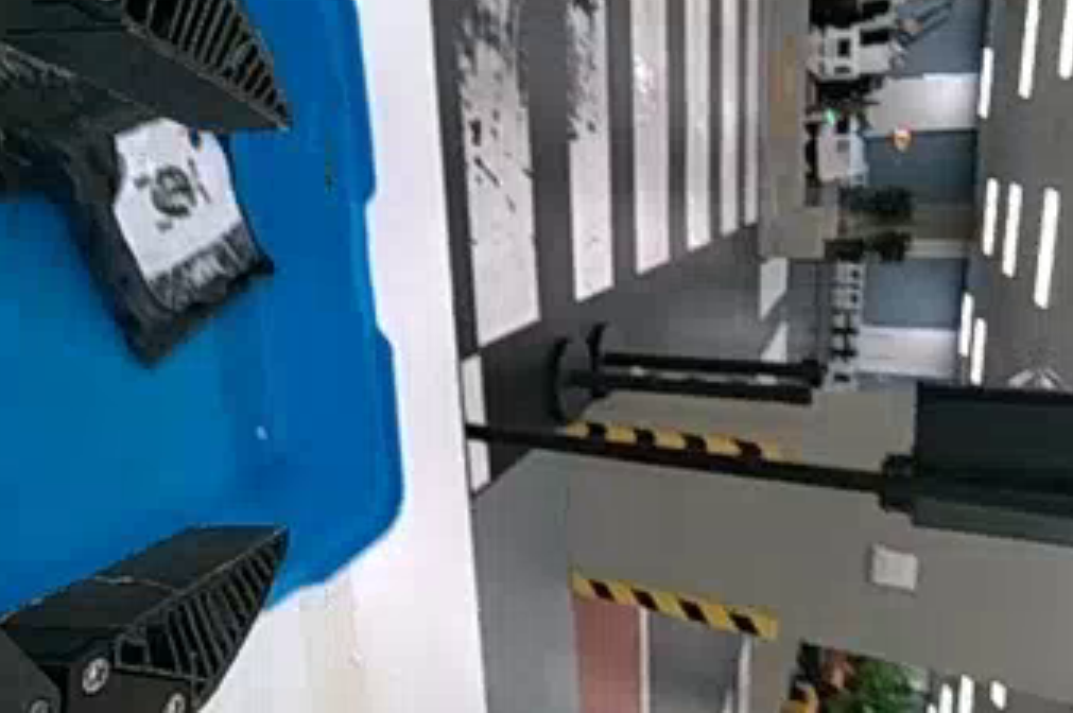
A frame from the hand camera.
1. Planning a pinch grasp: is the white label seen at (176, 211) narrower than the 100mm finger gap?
Yes.
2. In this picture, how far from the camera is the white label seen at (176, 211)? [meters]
0.308
